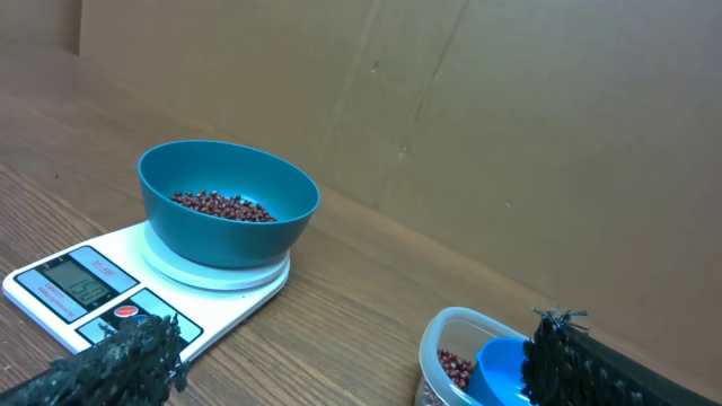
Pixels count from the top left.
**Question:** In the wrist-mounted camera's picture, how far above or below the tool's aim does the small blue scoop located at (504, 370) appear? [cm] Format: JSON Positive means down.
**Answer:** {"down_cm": 19}

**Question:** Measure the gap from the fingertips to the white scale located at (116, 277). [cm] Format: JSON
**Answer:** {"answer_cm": 29}

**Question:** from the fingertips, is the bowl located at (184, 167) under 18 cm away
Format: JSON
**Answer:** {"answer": false}

